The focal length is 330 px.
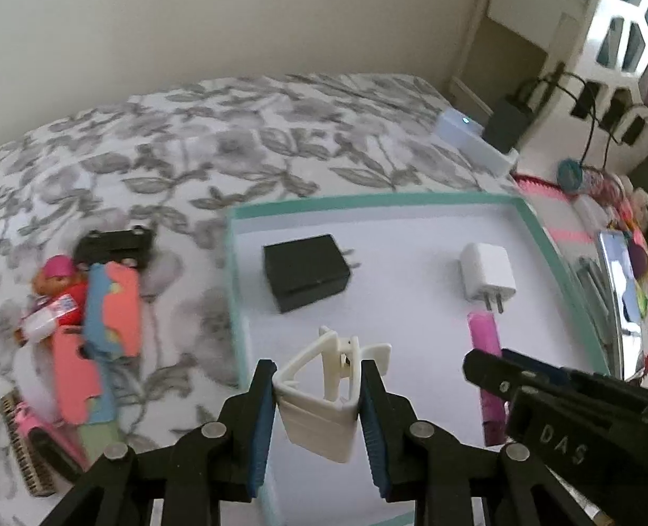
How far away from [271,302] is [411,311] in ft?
0.342

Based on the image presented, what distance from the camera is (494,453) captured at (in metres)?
0.067

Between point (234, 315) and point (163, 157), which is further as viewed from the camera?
point (163, 157)

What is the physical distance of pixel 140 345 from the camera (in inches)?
7.87

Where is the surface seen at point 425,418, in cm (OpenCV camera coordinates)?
(6.9, 10.3, 19.3)

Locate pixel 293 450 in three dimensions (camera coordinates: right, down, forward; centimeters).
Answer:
(-1.8, 11.4, 17.3)

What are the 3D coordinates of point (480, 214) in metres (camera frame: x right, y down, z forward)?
(0.163, -0.052, 0.309)

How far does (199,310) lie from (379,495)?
177mm

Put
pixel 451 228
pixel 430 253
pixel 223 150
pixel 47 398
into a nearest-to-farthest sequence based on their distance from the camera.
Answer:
pixel 47 398 → pixel 430 253 → pixel 451 228 → pixel 223 150

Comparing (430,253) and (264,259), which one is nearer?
(264,259)

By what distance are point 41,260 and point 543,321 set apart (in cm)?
47.9

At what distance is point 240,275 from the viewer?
237mm

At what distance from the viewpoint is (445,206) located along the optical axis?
291mm

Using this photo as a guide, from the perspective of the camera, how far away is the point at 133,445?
16.0cm

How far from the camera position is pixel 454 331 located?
0.763ft

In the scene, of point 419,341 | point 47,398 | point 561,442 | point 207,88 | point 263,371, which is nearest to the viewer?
point 561,442

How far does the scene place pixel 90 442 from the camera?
139 mm

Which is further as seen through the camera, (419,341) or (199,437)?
(419,341)

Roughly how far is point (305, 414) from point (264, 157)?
0.275m

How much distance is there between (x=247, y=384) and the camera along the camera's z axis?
6.80 inches

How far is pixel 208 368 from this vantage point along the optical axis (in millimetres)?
199

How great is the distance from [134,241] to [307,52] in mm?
429

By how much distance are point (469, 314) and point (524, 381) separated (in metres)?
0.133
